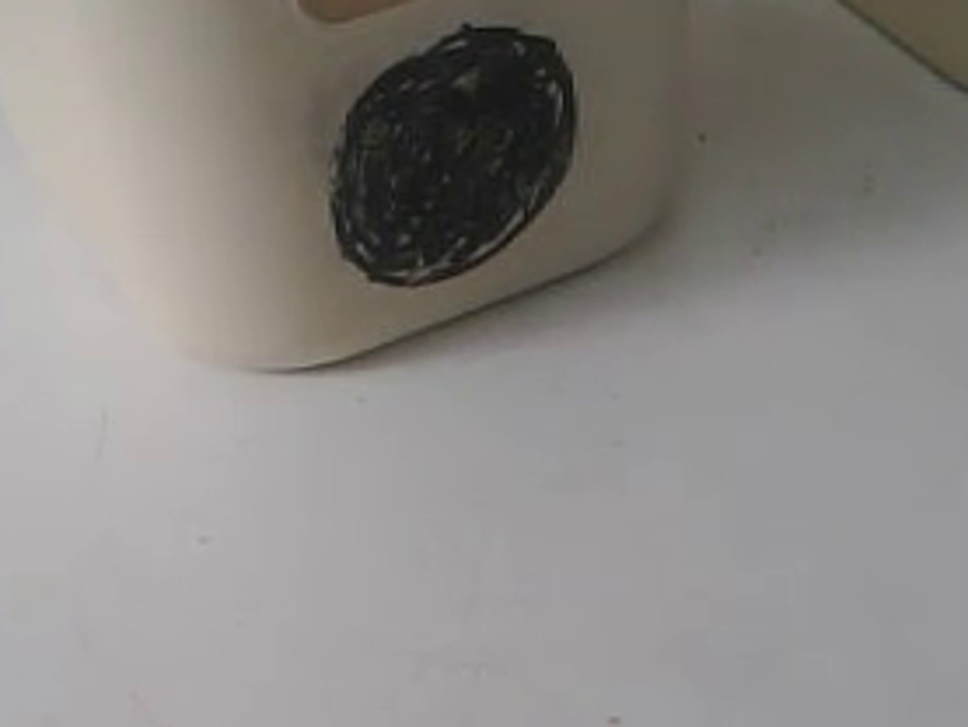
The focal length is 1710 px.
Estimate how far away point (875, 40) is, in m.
0.56
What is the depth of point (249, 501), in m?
0.43
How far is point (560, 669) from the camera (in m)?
0.36
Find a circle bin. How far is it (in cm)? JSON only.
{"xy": [316, 148], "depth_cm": 41.5}
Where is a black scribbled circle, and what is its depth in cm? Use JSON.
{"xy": [456, 148], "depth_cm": 43.0}
